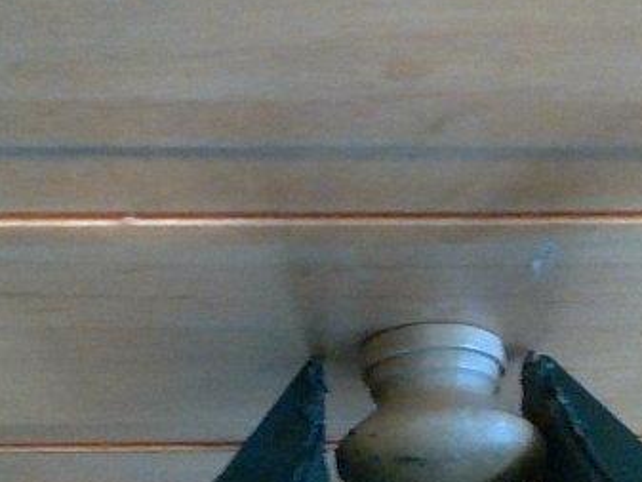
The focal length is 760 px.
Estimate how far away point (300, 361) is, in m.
0.10
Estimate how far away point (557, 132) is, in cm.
6.3
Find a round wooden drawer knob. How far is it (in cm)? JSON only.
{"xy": [441, 441], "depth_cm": 8.1}
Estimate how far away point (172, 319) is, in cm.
8.6
